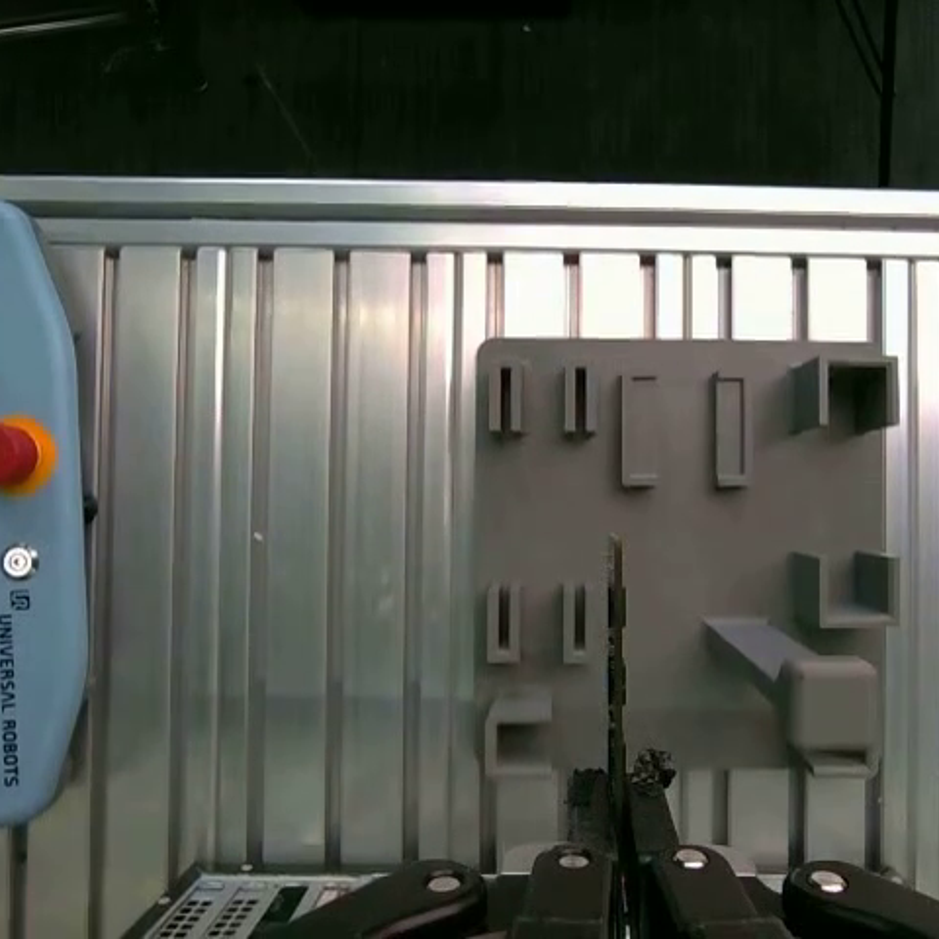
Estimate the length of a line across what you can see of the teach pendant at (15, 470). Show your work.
Physical size ~ 28.9 cm
Edges: (15, 206), (15, 824)
Size in the image = 824 - 206 = 618 px
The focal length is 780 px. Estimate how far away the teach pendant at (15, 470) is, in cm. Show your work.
Depth = focal length * physical size / size in the image = 780 * 28.9 / 618 = 36.5 cm
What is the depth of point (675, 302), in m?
0.40
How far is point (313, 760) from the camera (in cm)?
39.2
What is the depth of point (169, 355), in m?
0.39
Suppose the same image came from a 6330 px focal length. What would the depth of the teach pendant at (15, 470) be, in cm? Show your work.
Depth = focal length * physical size / size in the image = 6330 * 28.9 / 618 = 296.0 cm
